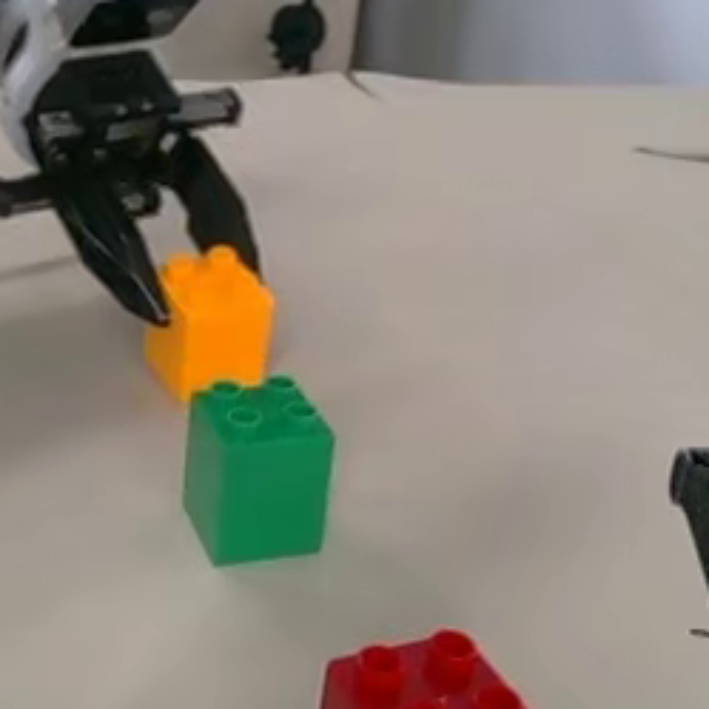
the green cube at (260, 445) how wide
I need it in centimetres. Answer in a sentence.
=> A gripper closing on the green cube at (260, 445) needs an opening of about 4.1 centimeters.
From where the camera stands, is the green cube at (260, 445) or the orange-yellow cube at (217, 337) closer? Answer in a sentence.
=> Comparing the green cube at (260, 445) and the orange-yellow cube at (217, 337), the smaller distance from the camera belongs to the green cube.
